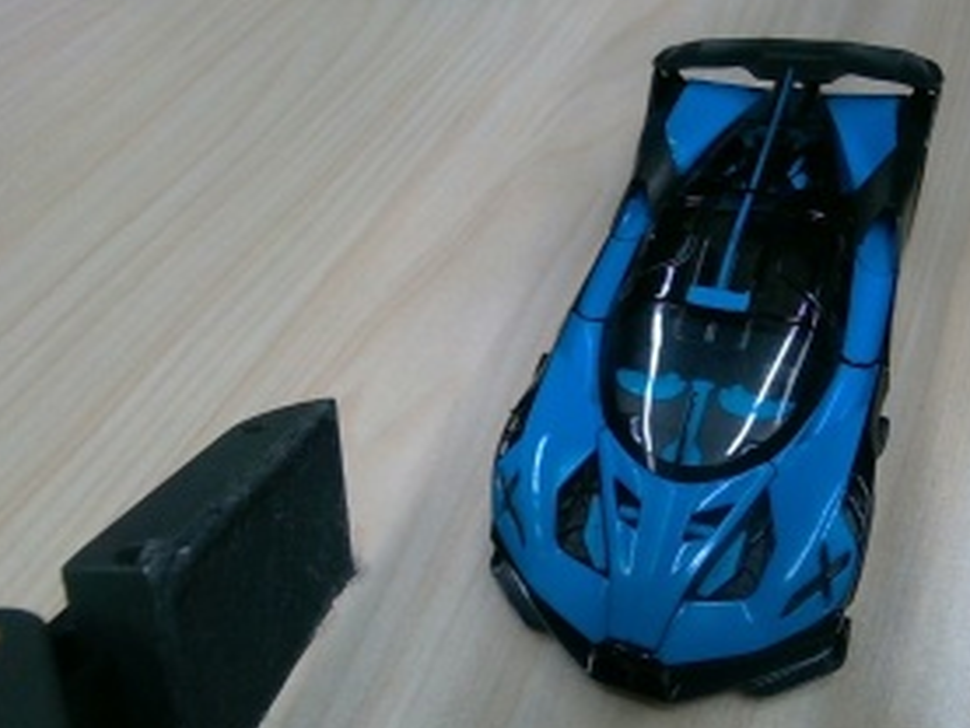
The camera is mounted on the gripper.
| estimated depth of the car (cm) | 14 |
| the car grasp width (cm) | 6 |
